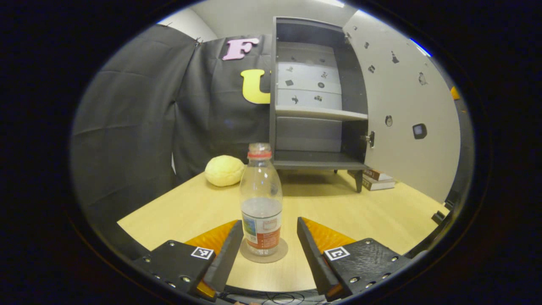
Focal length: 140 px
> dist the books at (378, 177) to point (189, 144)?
1.232m
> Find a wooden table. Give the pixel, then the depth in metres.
(355, 212), 0.342m
